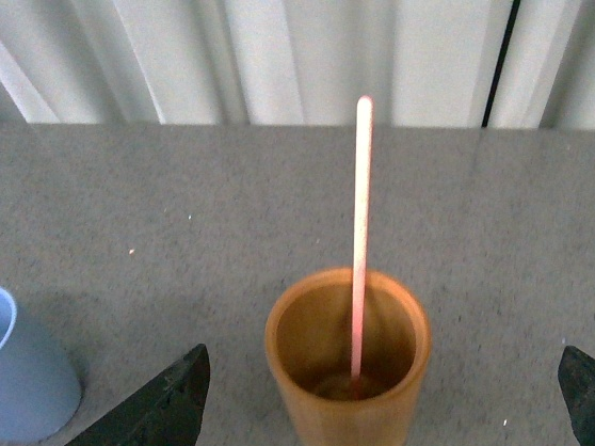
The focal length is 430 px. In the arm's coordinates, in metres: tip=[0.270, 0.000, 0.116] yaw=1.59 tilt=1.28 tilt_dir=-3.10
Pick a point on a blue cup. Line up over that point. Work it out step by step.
Blue cup: pixel (38, 381)
Where the gripper would land: below the image
Offset right in the image ≈ -0.213 m
Offset up in the image ≈ 0.075 m
Image right, in the arm's axes = (cos(yaw), sin(yaw)) = (cos(1.59), sin(1.59)) = (-0.019, 1.000)
Image up, in the arm's axes = (-sin(yaw), cos(yaw)) = (-1.000, -0.019)
Move = offset right × image right + offset up × image up = -0.213 × (-0.019, 1.000) + 0.075 × (-1.000, -0.019) = (-0.071, -0.214) m
New position = tip + move = (0.270, 0.000) + (-0.071, -0.214) = (0.199, -0.214) m
Distance to move = √((-0.071)² + (-0.214)²) = 0.225 m
Lined up before moving (within 0.02 m)? 0.225 ≥ 0.02, so no
